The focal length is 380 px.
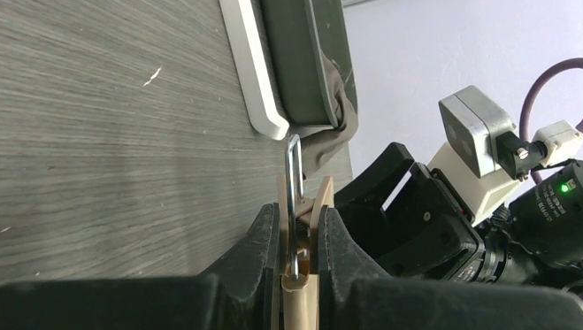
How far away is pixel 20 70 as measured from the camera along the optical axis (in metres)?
0.16

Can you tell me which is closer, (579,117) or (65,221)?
(65,221)

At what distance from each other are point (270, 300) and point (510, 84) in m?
0.91

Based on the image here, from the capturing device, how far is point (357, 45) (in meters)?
0.93

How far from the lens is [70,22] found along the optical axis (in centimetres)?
18.8

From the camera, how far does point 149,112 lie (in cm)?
23.4

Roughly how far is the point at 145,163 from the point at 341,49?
1.652 ft

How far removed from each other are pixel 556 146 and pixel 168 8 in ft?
0.85

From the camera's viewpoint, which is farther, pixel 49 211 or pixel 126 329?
pixel 49 211

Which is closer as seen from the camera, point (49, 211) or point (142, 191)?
point (49, 211)

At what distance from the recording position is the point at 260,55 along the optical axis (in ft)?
1.21

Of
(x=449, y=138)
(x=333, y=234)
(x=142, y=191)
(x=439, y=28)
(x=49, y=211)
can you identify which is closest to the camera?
(x=333, y=234)

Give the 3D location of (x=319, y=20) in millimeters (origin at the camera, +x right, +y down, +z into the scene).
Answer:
(49, -246, 653)

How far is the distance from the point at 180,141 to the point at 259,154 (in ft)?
0.43

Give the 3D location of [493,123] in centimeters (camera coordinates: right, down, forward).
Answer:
(11.0, -2.3, 20.4)

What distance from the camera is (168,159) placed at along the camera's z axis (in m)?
0.24

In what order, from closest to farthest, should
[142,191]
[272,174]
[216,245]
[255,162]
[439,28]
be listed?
1. [142,191]
2. [216,245]
3. [255,162]
4. [272,174]
5. [439,28]

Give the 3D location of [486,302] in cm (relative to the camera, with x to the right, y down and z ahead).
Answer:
(1.7, 1.2, 3.3)

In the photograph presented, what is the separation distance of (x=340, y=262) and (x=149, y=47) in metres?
0.21

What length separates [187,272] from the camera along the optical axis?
24.5 cm

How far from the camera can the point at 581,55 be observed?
78.3cm

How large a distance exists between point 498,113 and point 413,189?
8.2cm

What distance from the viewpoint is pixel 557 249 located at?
242 mm
